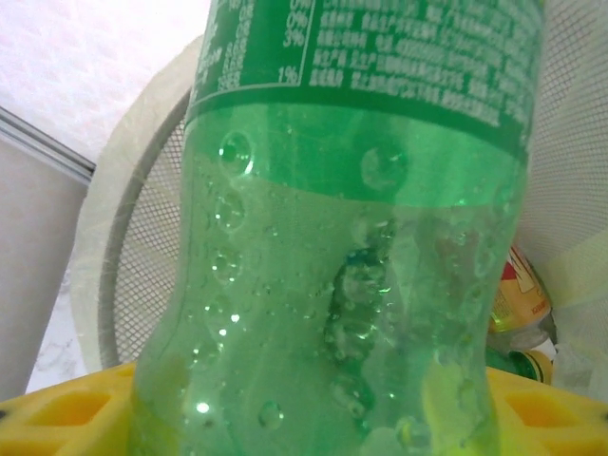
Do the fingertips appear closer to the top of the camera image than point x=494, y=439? yes
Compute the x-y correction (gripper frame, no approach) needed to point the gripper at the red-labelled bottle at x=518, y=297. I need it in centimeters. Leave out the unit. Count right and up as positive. [17.1, -10.3]
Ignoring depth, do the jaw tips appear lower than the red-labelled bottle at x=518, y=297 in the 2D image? yes
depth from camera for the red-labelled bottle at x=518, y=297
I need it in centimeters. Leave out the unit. 30.1
